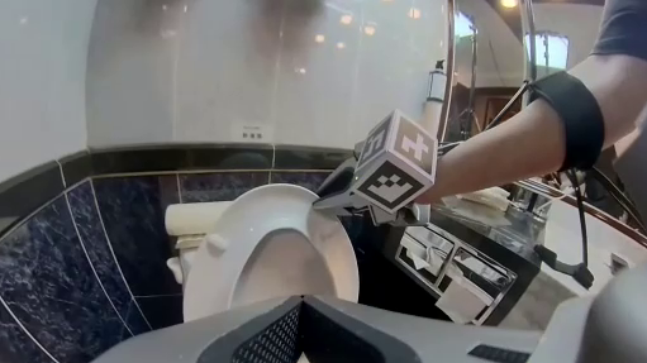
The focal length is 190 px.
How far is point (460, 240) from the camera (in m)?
0.373
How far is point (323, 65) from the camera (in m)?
0.440
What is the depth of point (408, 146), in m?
0.164
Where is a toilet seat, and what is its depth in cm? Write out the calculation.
Pixel: (313, 248)
Edge pixels: (194, 256), (348, 239)
Apparent size = √((348 - 194)² + (256 - 239)²) = 155 px
Real size ≈ 28.1 cm
Depth = focal length × real size / apparent size = 190 × 28.1 / 155 = 34.4 cm
